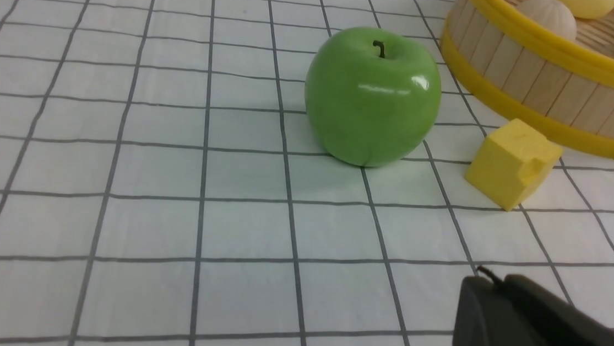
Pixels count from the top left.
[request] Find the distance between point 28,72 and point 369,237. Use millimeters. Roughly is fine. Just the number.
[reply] 234
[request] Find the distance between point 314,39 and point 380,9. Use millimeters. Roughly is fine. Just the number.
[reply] 95
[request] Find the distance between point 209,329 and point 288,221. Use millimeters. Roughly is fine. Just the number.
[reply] 73
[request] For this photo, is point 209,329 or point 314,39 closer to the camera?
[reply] point 209,329
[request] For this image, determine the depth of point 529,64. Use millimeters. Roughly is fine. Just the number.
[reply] 343
